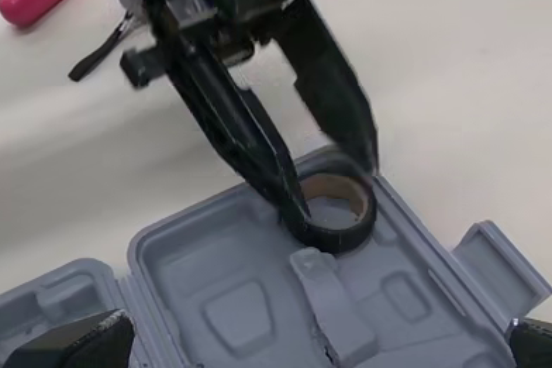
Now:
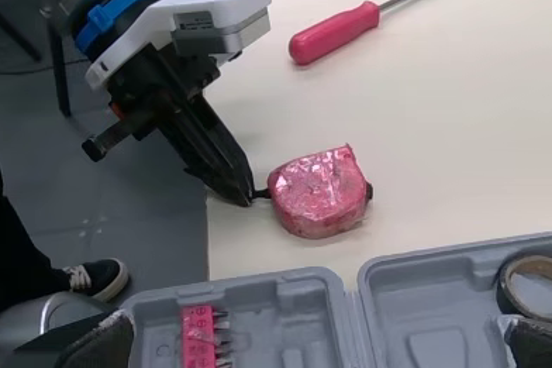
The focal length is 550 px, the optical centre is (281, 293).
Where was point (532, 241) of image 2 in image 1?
[308, 162]
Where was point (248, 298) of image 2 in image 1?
[10, 320]
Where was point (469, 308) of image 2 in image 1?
[261, 253]
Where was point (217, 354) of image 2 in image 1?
out of view
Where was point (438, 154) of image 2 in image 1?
hidden
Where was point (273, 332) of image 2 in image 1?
hidden
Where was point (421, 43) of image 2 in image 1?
out of view
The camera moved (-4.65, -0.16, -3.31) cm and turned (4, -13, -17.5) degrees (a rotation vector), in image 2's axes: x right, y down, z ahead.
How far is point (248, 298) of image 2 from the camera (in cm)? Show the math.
In image 1: (10, 320)
Lens distortion: small
Without the rotation = (10, 320) rotated by (-4, 13, 17.5) degrees = (148, 296)
Parallax in x = 148 − 248 = -100 px
Pixels from centre = 148 − 281 = -133 px
Depth = (focal length × move right − pixels from centre × move ahead) / parallax = (550 × (-4.65) − (-133) × (-3.31)) / (-100) = (-2557.5 − 440.23) / (-100) = -2997.73 / (-100) = 30.0 cm
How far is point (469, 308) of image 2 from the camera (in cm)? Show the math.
In image 1: (261, 253)
Lens distortion: small
Without the rotation = (261, 253) rotated by (-4, 13, 17.5) degrees = (392, 306)
Parallax in x = 392 − 469 = -77 px
Pixels from centre = 392 − 281 = 111 px
Depth = (focal length × move right − pixels from centre × move ahead) / parallax = (550 × (-4.65) − 111 × (-3.31)) / (-77) = (-2557.5 − (-367.41)) / (-77) = -2190.09 / (-77) = 28.4 cm
